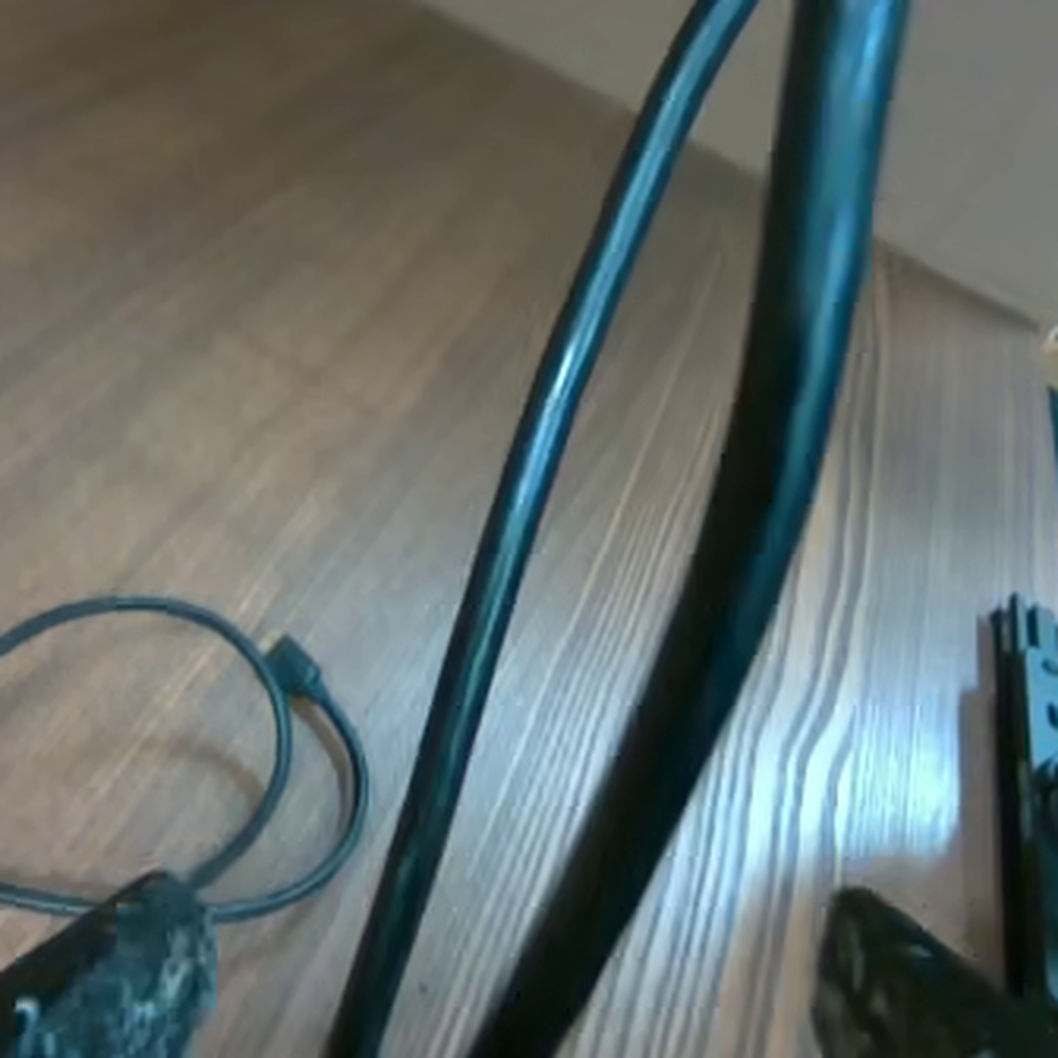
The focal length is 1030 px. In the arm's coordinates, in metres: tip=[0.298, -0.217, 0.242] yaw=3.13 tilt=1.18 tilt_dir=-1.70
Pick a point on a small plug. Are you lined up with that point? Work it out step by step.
Small plug: pixel (288, 669)
Going straight down, the gripper lands: below the image
Gap right in the image ≈ -0.018 m
Gap up in the image ≈ 0.195 m
Image right, in the arm's axes = (cos(yaw), sin(yaw)) = (cos(3.13), sin(3.13)) = (-1.000, 0.012)
Image up, in the arm's axes = (-sin(yaw), cos(yaw)) = (-0.012, -1.000)
Move = gap right * image right + gap up * image up = -0.018 * (-1.000, 0.012) + 0.195 * (-0.012, -1.000) = (0.016, -0.195) m
Goal = tip + move = (0.298, -0.217) + (0.016, -0.195) = (0.314, -0.412) m
Length of the move = sqrt(0.016^2 + (-0.195)^2) = 0.196 m
Lined up (within 0.02 m)? 0.196 >= 0.02, so no
